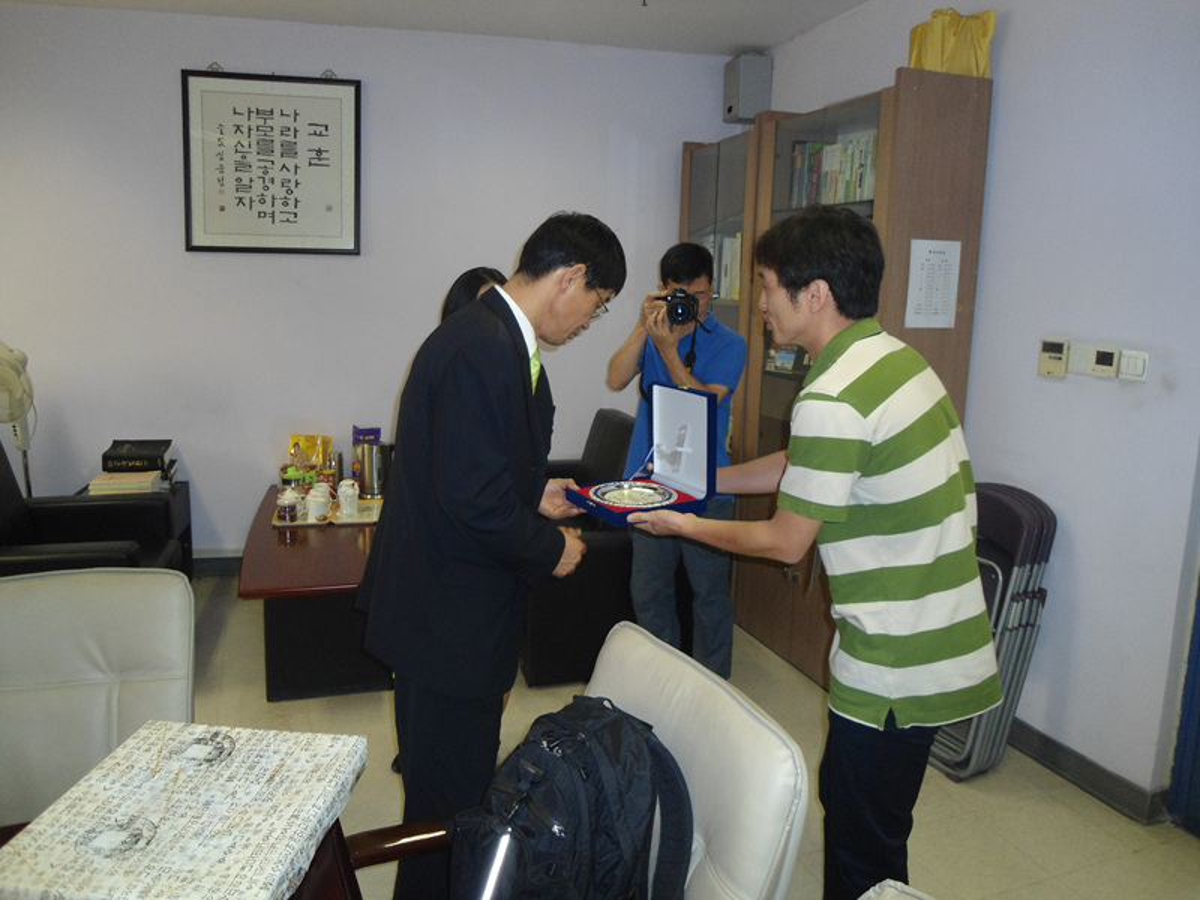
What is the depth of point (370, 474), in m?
4.375
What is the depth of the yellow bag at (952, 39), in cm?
316.6
